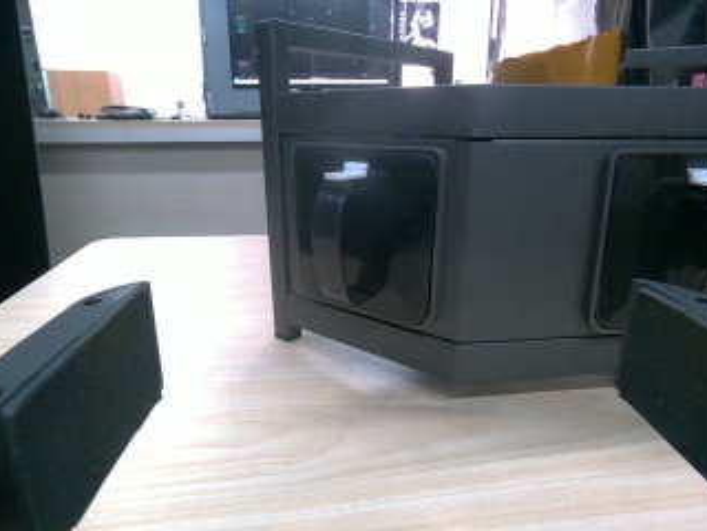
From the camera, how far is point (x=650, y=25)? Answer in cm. 138.4 cm
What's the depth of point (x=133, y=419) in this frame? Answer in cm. 8.6 cm
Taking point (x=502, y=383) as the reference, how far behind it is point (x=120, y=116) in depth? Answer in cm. 120.3 cm
